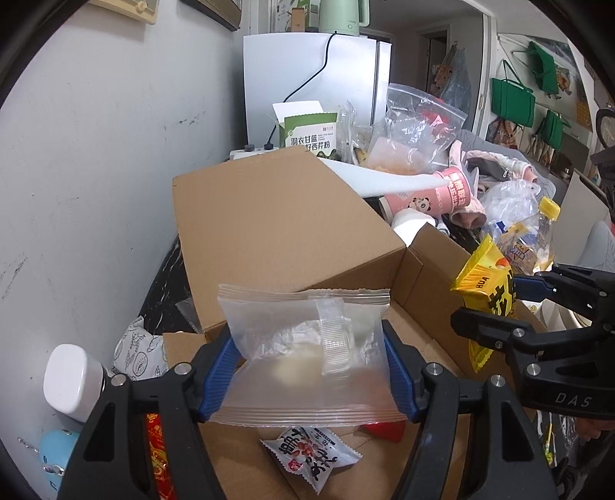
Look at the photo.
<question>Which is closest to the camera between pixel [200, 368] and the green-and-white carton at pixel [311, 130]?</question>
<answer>pixel [200, 368]</answer>
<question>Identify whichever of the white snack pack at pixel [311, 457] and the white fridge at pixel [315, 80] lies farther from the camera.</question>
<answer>white fridge</answer>
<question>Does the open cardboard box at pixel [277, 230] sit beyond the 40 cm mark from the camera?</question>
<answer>Nope.</answer>
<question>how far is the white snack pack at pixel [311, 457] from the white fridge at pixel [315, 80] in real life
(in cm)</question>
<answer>90</answer>
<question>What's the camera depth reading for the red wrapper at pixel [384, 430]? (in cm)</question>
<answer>17</answer>
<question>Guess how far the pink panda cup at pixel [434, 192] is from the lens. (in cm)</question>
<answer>37</answer>
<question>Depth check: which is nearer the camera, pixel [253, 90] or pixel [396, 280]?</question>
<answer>pixel [396, 280]</answer>
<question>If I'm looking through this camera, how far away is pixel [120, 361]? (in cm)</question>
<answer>19</answer>
